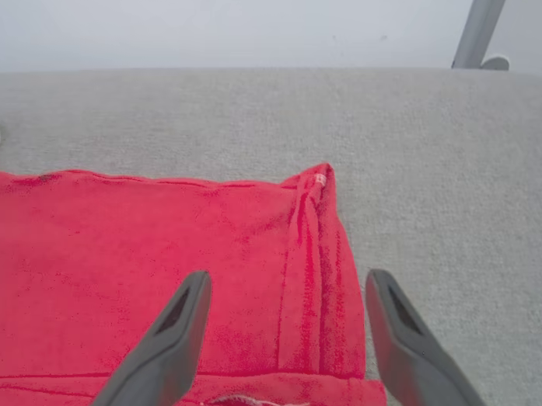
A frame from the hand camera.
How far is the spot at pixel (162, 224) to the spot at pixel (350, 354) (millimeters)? The distance is about 140 millimetres.
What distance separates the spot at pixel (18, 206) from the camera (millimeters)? The camera is 265 millimetres from the spot at pixel (18, 206).
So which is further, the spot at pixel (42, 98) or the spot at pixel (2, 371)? The spot at pixel (42, 98) lies farther out.
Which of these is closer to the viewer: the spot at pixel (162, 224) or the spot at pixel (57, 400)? It's the spot at pixel (57, 400).
